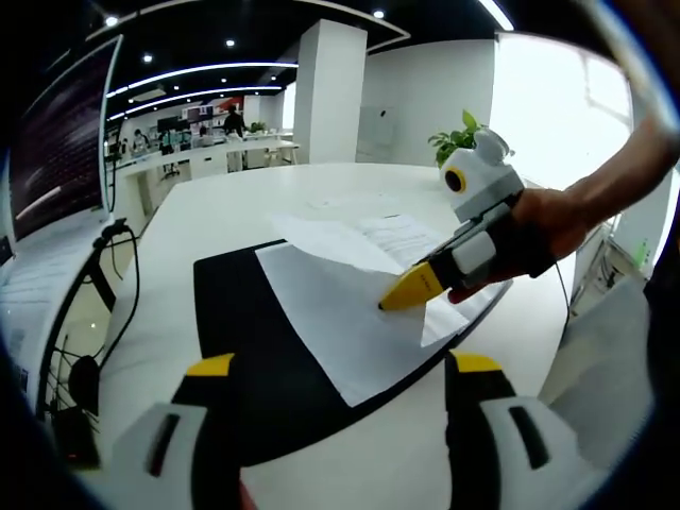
(1) So is the spot at pixel (235, 222) further from the camera than 1 ft, would you say? Answer yes or no.
Solution: yes
(2) Which is closer to the camera if you compare the page at (351, 308) and the folder at (245, 330)? Reply in plain English.
Solution: Between the page at (351, 308) and the folder at (245, 330), the one more in the foreground is the folder.
(3) Range to the spot at pixel (207, 157)? Use feet. Reply in plain English.
Solution: The distance from the camera to the spot at pixel (207, 157) is 5.8 ft.
(4) Is the separation between the spot at pixel (289, 102) and the camera under 7 ft? Answer yes or no.
Solution: no
(5) From where this photo was taken, how far away is the spot at pixel (377, 141)? Use feet. Reply in plain English.
Solution: The z-distance from the camera to the spot at pixel (377, 141) is 10.6 ft.
(6) Does the spot at pixel (392, 107) sit beyond the 4 ft mark from the camera? Answer yes or no.
Solution: yes
(7) Is it the case that the spot at pixel (347, 193) is closer to the camera than the spot at pixel (444, 108)? Answer yes or no.
Solution: yes
